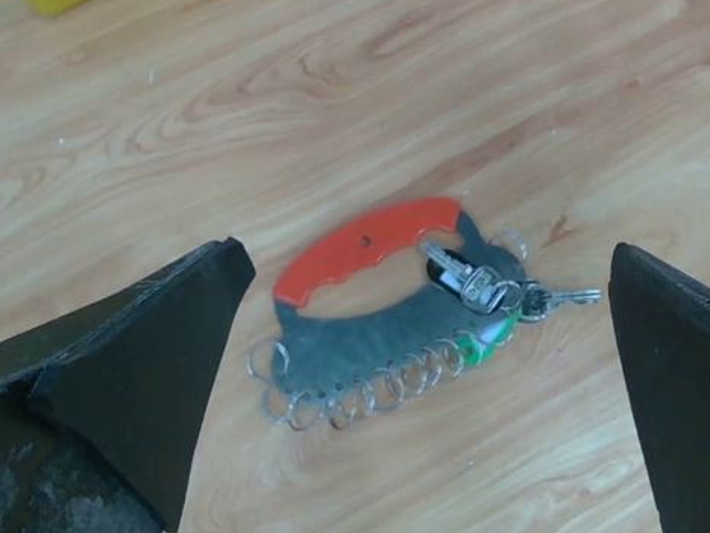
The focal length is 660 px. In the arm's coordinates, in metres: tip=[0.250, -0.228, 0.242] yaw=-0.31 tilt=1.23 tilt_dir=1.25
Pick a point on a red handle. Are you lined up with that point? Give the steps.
Red handle: pixel (384, 230)
Spot straight below the gripper: (405, 345)
Error right in the image ≈ -0.013 m
Error up in the image ≈ 0.065 m
Image right, in the arm's axes = (cos(yaw), sin(yaw)) = (cos(-0.31), sin(-0.31)) = (0.952, -0.305)
Image up, in the arm's axes = (-sin(yaw), cos(yaw)) = (0.305, 0.952)
Move = error right × image right + error up × image up = -0.013 × (0.952, -0.305) + 0.065 × (0.305, 0.952) = (0.007, 0.066) m
Target = tip + move = (0.250, -0.228) + (0.007, 0.066) = (0.257, -0.162) m
Length of the move = √(0.007² + 0.066²) = 0.066 m
Lined up (within 0.02 m)? 0.066 ≥ 0.02, so no
